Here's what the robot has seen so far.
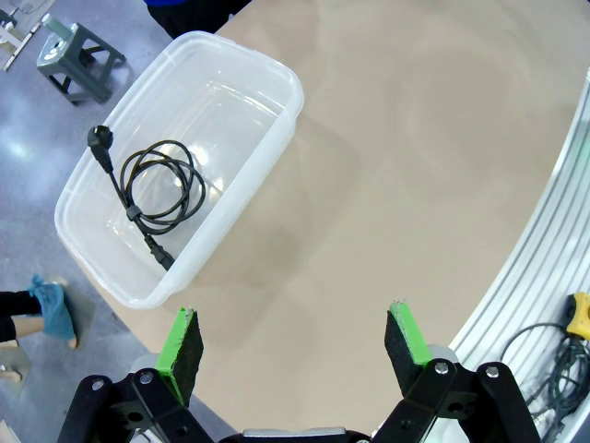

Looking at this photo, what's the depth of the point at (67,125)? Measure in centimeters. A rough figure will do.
That's 160 centimetres.
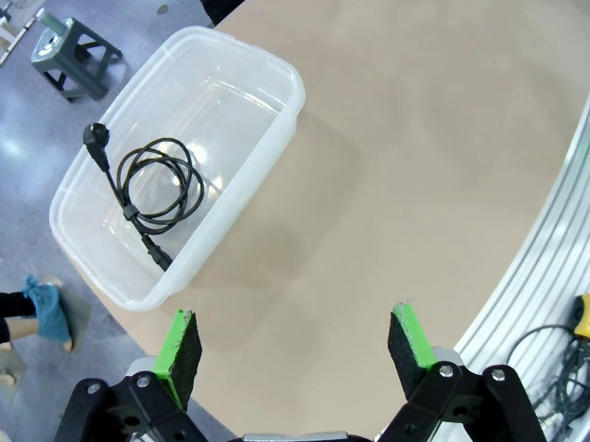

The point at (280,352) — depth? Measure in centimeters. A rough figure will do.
Its depth is about 42 centimetres.
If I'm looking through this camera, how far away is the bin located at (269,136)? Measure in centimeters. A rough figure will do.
About 36 centimetres.
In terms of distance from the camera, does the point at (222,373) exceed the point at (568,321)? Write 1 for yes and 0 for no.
0
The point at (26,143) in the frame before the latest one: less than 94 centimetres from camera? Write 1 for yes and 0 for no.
0
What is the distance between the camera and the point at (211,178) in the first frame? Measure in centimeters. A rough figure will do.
I'd say 47 centimetres.
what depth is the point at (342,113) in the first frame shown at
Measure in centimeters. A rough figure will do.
Somewhere near 47 centimetres.
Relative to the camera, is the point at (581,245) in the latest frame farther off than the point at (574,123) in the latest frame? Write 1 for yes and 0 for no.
1
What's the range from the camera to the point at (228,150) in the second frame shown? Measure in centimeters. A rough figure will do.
It's 47 centimetres away.
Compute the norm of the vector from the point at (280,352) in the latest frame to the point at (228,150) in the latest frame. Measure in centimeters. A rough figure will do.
Around 28 centimetres.
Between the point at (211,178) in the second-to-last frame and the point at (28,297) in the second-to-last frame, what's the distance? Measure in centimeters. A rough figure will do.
Around 145 centimetres.
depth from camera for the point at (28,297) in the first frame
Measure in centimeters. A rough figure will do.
Its depth is about 123 centimetres.
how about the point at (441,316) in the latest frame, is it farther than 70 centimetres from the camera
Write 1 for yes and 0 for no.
0
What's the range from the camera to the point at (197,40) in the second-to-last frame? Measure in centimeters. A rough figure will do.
About 39 centimetres.
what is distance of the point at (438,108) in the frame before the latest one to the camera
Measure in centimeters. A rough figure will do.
Around 45 centimetres.
